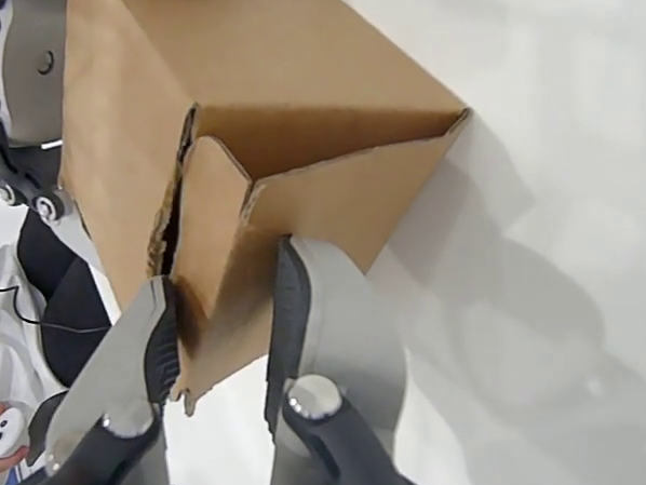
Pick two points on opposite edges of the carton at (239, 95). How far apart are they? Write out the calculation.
True size ≈ 10.3 cm
Edge pixels: (84, 222), (349, 6)
Apparent size = √((349 − 84)² + (222 − 6)²) = 342 px
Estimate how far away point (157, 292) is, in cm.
11.4
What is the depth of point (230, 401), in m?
0.291
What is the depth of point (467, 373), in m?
0.147
